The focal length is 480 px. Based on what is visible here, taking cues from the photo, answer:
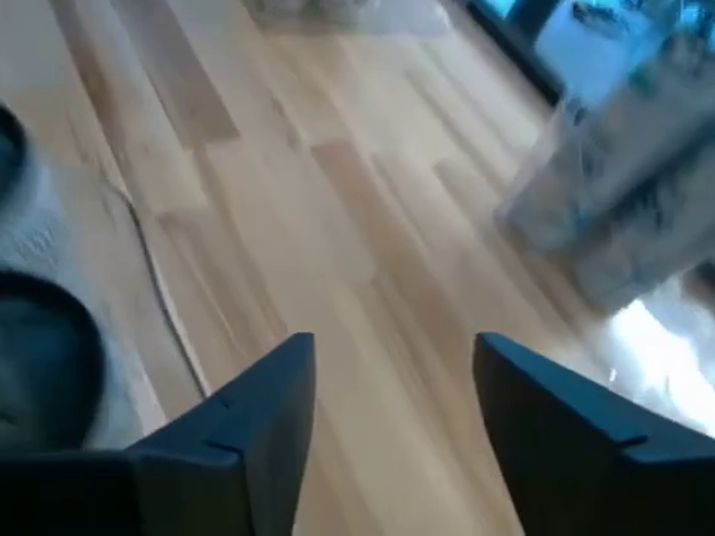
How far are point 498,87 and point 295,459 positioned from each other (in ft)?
1.595

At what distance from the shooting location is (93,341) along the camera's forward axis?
0.102 metres

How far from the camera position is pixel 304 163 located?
36.1cm

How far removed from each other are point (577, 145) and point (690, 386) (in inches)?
7.80

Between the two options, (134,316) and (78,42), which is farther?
(78,42)

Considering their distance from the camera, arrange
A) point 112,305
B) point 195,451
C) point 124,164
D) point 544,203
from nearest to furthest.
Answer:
point 195,451, point 112,305, point 124,164, point 544,203

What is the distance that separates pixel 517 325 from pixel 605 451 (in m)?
0.291

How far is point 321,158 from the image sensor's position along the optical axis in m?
0.369

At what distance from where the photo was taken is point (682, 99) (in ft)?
0.849

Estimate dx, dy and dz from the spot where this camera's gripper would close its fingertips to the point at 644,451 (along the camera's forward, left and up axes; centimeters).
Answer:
(-5.1, -2.4, -0.3)

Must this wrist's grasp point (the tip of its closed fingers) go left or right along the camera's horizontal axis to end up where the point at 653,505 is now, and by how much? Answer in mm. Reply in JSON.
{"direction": "right", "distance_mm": 22}

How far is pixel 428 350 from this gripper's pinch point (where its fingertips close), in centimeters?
20.5

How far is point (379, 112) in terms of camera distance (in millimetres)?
417

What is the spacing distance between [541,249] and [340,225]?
15.5 centimetres

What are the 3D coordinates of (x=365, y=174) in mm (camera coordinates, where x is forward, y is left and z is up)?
(373, -6, 71)

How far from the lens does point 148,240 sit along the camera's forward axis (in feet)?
0.960

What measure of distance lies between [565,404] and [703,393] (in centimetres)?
36.8

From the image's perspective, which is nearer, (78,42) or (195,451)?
(195,451)

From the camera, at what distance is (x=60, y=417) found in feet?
0.307

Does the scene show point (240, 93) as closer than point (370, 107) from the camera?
Yes

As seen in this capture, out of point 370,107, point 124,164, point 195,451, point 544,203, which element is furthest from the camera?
point 370,107

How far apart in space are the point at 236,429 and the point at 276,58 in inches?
16.09

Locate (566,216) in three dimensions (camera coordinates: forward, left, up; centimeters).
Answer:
(34.2, -14.8, 3.6)

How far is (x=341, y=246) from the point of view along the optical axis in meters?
0.332

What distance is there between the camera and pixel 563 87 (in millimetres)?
497

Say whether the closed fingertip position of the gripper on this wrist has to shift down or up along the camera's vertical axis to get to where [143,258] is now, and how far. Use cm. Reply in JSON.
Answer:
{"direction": "up", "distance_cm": 2.5}

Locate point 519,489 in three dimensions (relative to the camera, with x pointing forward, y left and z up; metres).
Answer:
(0.085, -0.028, -0.039)
